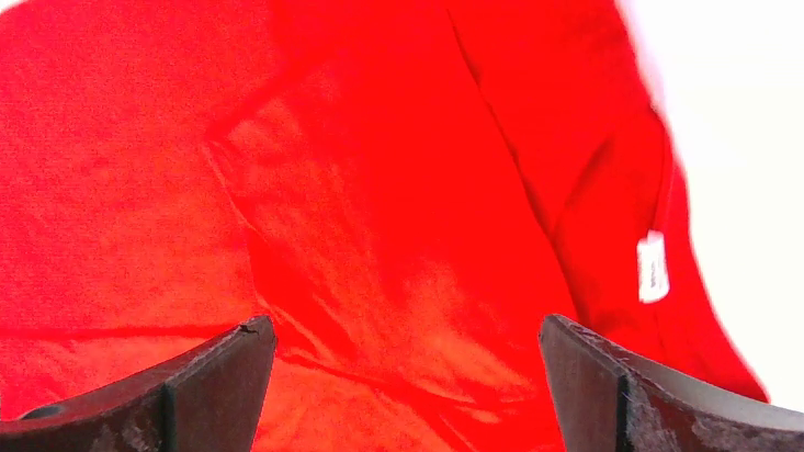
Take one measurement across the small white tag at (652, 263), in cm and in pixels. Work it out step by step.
Physical size ≈ 3.5 cm
Edges: (652, 230), (654, 302)
Apparent size = sqrt((654 - 652)^2 + (302 - 230)^2) = 72 px
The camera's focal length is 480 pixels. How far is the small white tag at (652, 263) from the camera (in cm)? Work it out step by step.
Distance = focal length * physical size / apparent size = 480 * 3.5 / 72 = 23.3 cm
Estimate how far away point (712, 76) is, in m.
0.190
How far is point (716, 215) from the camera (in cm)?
20.7
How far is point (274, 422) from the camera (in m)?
0.341
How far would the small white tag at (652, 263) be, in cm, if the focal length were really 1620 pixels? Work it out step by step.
Distance = focal length * physical size / apparent size = 1620 * 3.5 / 72 = 78.8 cm
